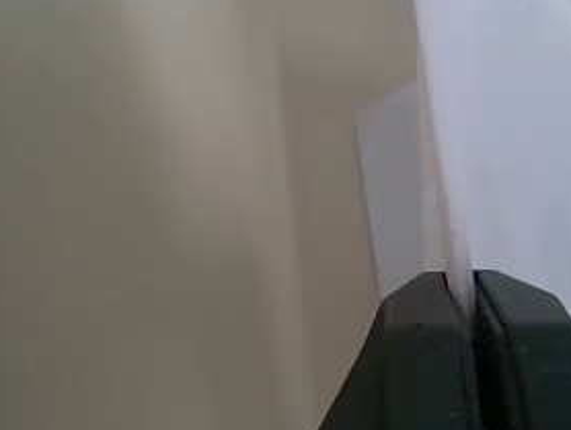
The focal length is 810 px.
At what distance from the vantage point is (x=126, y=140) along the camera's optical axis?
159 mm

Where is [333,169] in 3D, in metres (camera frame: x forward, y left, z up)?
(0.189, -0.012, 0.010)

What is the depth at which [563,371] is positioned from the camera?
6.8cm

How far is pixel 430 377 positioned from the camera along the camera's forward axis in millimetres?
68

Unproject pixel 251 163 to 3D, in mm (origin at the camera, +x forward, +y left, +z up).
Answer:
(176, 7, 11)

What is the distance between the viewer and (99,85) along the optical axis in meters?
0.160

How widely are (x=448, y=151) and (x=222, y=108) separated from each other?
8.7cm

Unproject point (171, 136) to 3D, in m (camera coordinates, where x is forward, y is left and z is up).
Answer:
(0.166, 0.022, 0.016)

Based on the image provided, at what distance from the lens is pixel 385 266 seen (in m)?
0.185

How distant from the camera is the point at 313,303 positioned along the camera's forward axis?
175mm

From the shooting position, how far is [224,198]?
0.169m

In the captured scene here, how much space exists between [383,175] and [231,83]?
0.041 metres

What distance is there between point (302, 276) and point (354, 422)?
110mm

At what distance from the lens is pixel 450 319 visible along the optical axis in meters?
0.077

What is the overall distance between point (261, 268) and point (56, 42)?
59 mm

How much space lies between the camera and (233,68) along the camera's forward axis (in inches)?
7.09
